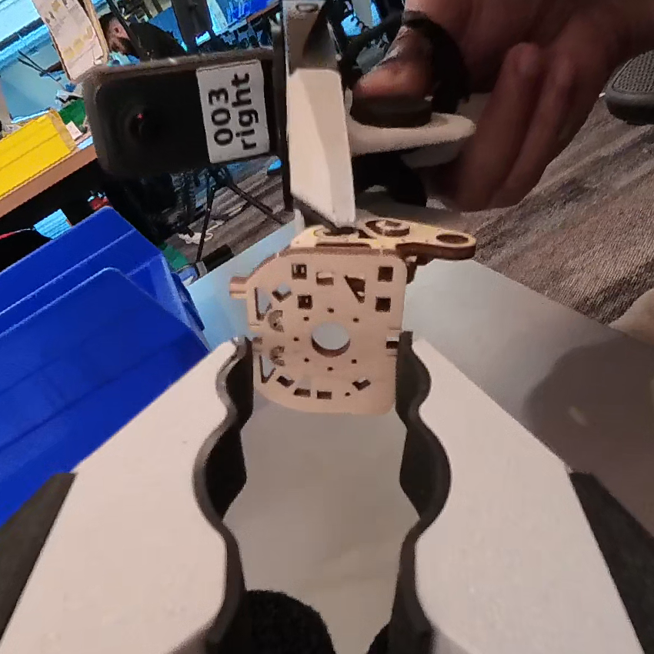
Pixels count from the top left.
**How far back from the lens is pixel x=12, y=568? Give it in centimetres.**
7.5 cm

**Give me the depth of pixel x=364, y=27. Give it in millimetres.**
4518 mm

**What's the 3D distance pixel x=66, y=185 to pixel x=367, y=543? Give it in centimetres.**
155.0 cm

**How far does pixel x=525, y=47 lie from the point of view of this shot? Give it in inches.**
9.6 in

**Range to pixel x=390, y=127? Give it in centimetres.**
19.6 cm

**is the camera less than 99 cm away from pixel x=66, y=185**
No

